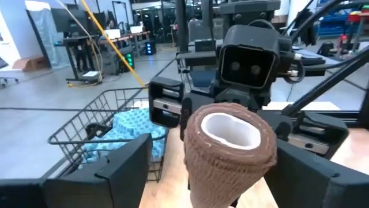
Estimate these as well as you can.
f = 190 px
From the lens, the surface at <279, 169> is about 0.08 m away.
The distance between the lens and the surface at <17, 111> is 2.93 m.
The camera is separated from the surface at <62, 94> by 3.49 m.
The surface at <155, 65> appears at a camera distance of 4.76 m.
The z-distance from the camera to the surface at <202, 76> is 1.95 m.
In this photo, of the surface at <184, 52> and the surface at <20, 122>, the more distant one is the surface at <20, 122>.
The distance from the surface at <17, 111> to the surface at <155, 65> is 2.87 m.
